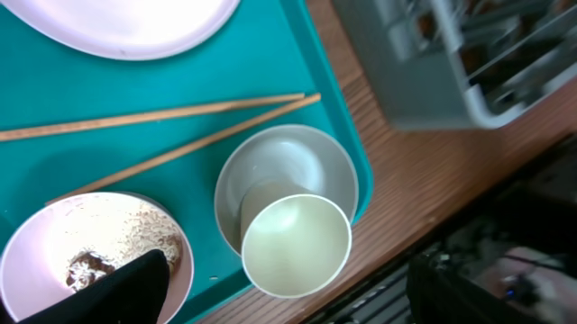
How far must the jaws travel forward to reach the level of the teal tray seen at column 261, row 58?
~19.9 centimeters.
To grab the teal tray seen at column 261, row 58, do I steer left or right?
Left.
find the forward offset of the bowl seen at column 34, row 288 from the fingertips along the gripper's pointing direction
~7.6 centimeters.
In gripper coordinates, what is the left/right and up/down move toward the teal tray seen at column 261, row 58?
2.4 centimeters left, then 4.2 centimeters up.
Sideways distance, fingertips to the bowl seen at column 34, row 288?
18.2 centimeters left.
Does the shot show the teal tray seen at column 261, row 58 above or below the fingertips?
Above.
